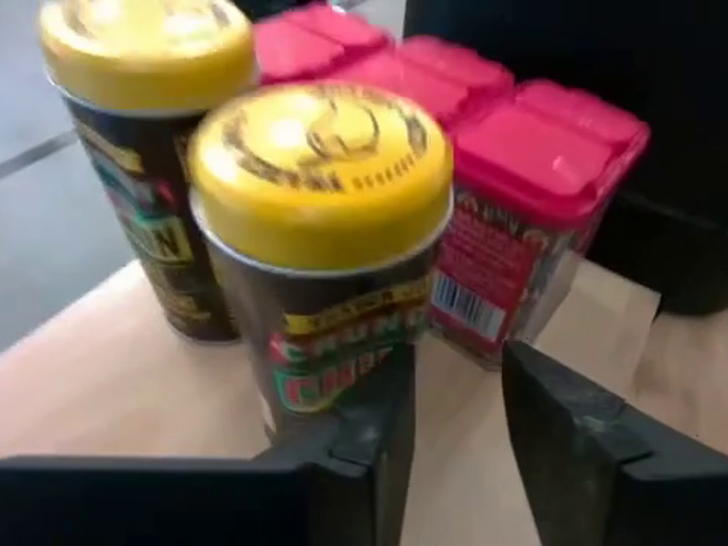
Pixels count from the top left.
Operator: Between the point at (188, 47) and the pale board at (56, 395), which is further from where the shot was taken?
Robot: pale board at (56, 395)
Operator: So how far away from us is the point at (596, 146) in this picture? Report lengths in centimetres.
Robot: 14.3
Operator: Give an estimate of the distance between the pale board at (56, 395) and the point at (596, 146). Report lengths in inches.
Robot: 7.8
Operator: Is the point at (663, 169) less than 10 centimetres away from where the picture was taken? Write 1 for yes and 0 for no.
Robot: 0
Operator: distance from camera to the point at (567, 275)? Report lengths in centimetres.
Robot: 18.0
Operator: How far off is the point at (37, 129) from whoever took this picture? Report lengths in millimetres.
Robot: 1892
